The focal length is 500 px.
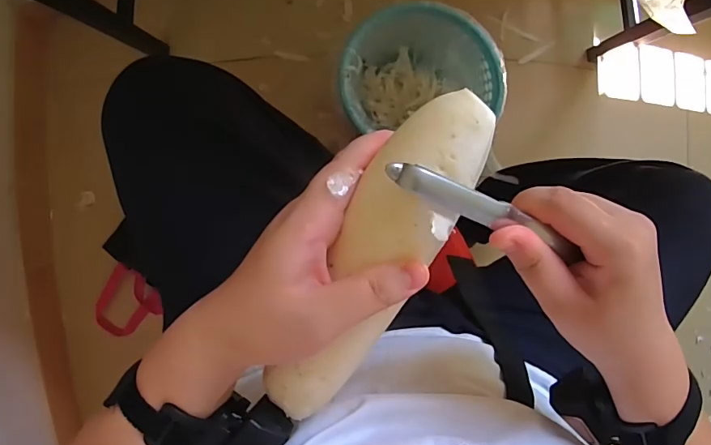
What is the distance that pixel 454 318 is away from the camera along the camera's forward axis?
16.14 inches

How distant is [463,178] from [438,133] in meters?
0.024

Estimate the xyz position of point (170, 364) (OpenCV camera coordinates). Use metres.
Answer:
(-0.103, 0.077, 0.254)

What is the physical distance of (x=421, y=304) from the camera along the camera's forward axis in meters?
0.436

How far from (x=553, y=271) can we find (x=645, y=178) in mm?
431

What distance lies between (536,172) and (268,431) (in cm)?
62.9

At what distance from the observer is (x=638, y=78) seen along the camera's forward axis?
0.994 m

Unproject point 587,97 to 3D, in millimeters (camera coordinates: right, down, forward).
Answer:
(518, -292, 1006)

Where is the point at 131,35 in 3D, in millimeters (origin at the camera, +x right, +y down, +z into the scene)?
(-406, -364, 819)

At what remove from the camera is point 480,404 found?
1.045 feet

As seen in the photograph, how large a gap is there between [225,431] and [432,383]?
144 millimetres

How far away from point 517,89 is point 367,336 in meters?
0.882

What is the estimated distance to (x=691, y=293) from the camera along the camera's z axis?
19.15 inches

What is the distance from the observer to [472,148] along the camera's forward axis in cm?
22.7

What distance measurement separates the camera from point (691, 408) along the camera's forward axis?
251 millimetres

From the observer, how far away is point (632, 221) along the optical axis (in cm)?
22.9

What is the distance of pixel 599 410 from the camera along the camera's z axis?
298 mm

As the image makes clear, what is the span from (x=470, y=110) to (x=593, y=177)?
1.547 ft
